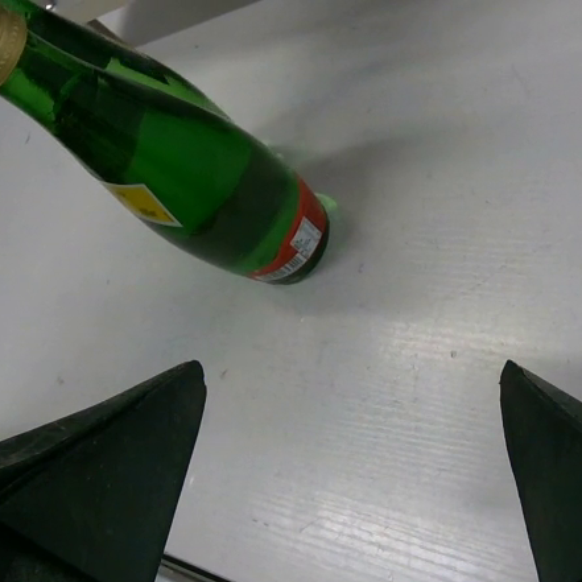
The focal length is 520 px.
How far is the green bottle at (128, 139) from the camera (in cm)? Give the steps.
Real span ≈ 4.4 cm
Opposite edges: (99, 180), (163, 92)
Span in the image = sqrt((163 - 99)^2 + (180 - 92)^2) = 109 px
Distance = focal length * real span / span in the image = 520 * 4.4 / 109 = 21.0 cm
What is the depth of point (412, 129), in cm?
30.0
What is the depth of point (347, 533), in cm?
25.3
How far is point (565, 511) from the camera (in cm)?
9.9
